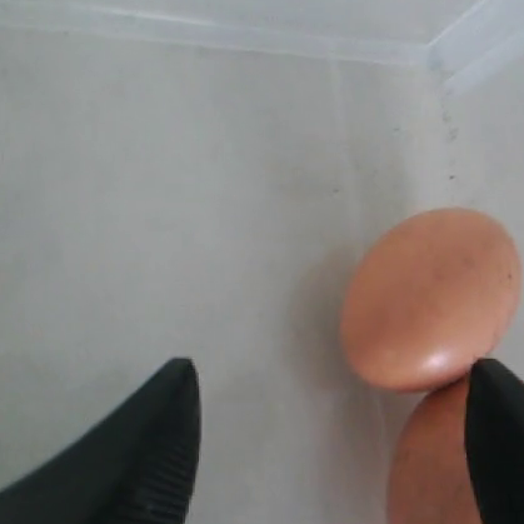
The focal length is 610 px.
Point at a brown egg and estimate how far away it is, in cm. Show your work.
Position in the image: (433, 294)
Edges: (357, 372), (503, 227)
Span in pixels = sqrt((503 - 357)^2 + (372 - 227)^2) = 206 px
Actual span: about 5.2 cm
Distance = focal length * actual span / span in pixels = 610 * 5.2 / 206 = 15.4 cm
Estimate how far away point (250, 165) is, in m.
0.180
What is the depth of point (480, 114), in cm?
22.8
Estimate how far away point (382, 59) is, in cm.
21.2
